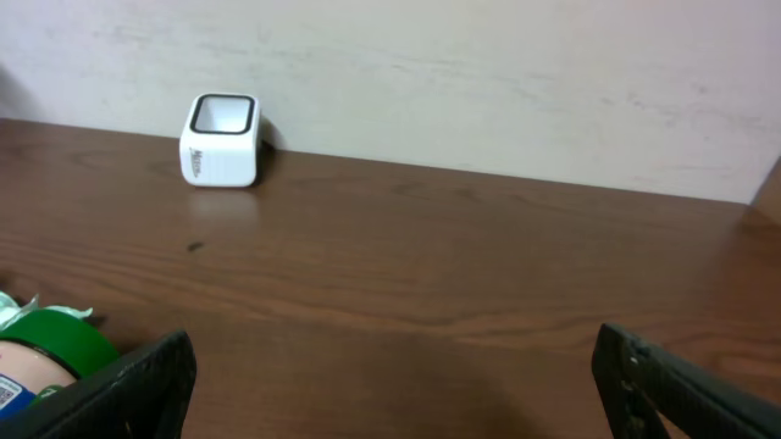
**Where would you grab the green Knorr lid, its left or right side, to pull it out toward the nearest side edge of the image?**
Left.

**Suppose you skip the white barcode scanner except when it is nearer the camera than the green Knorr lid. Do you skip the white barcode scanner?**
Yes.

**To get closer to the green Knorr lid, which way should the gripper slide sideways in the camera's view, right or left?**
Left.

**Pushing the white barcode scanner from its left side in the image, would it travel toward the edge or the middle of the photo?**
The middle.

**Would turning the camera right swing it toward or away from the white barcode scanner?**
Away from.

